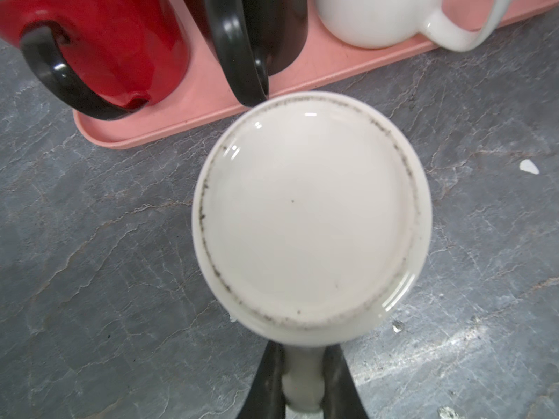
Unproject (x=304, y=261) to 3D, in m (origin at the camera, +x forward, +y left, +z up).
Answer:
(0.075, -0.009, -0.015)

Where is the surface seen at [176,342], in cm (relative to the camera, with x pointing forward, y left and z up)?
(16.6, 6.8, -8.3)

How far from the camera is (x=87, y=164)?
198mm

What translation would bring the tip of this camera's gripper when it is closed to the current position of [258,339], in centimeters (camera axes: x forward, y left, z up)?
(6.2, 2.3, -3.0)

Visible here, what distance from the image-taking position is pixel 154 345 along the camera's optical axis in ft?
0.552

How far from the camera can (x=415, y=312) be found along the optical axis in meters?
0.142

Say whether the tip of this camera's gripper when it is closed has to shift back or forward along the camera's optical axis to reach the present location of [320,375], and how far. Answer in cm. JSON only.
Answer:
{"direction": "back", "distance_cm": 2.5}

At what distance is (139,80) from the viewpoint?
0.166m

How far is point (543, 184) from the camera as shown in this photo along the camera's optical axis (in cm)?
13.8

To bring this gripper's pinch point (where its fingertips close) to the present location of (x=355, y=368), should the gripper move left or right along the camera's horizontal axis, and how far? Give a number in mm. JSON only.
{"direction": "right", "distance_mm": 39}

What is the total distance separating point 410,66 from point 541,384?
21.2cm

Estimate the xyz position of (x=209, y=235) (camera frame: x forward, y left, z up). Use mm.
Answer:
(79, 22, -8)

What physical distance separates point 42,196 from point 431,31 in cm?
30.4

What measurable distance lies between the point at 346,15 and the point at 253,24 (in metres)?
0.062

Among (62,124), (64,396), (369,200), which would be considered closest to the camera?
(369,200)

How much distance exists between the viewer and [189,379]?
161mm

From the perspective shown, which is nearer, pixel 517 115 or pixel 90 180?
pixel 517 115

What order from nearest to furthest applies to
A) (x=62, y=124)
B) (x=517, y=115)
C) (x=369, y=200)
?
(x=369, y=200) → (x=517, y=115) → (x=62, y=124)

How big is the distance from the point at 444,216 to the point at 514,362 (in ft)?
0.299

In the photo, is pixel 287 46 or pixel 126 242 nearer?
pixel 287 46

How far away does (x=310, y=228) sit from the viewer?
0.251ft

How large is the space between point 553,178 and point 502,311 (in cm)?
9.1

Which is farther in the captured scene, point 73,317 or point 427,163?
point 73,317

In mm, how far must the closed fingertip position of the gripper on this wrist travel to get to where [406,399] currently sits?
99

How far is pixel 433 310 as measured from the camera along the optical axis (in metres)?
0.140

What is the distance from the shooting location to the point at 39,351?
0.597 ft

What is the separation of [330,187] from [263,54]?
0.390 feet
